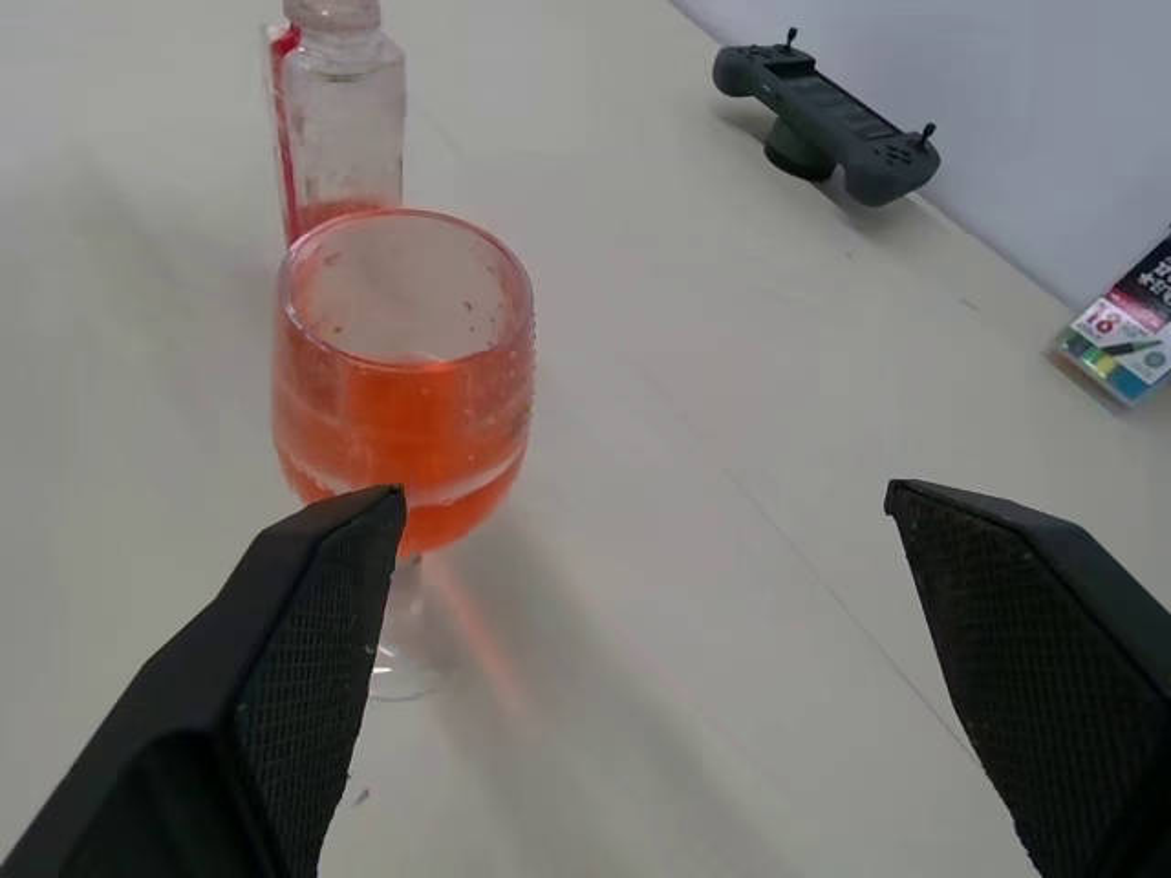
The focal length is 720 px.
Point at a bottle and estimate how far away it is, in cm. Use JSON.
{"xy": [339, 127], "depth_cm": 28.7}
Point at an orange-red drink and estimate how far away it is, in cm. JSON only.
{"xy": [397, 434], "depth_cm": 17.1}
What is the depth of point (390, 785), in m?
0.25
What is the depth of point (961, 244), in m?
0.60
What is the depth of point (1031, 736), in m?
0.07
